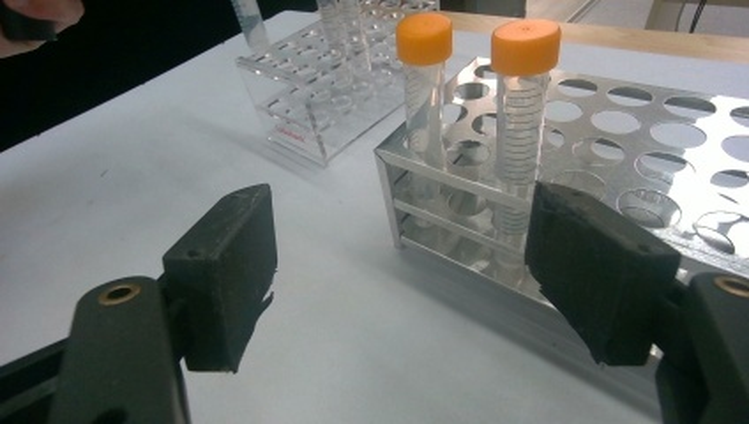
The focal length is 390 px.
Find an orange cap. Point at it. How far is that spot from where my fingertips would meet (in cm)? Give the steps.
Where the fingertips would meet: pixel (404, 234), depth ~ 11.2 cm
Orange cap: pixel (527, 39), depth ~ 11.5 cm
Forward = object depth - fingertip depth = 11.5 - 11.2 = 0.3 cm
Right of the fingertips ~ 3.7 cm
Down from the fingertips ~ -5.9 cm
Total distance = sqrt(forward**2 + right**2 + down**2) = sqrt(0.3**2 + 3.7**2 + (-5.9)**2) = 7.0 cm
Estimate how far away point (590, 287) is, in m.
0.080
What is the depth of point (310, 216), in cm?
26.3
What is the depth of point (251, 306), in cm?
8.4
